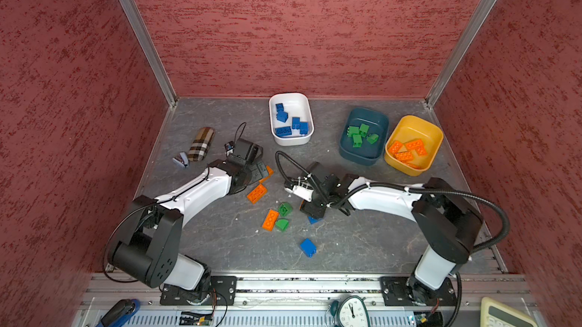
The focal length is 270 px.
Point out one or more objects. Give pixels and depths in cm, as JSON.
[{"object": "plaid brown cylinder", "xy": [206, 134], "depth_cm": 106.8}, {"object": "white analog clock", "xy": [348, 315], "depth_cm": 69.0}, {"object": "small grey clip object", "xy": [182, 161], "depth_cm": 100.9}]
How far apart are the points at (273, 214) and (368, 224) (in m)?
0.312
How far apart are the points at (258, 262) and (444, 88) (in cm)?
102.1
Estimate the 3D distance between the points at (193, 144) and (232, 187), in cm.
47.1
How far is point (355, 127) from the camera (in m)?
1.105
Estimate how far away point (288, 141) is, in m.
1.068
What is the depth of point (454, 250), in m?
0.472
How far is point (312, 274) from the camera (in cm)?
80.3
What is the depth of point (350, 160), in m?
1.027
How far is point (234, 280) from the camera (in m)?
0.773
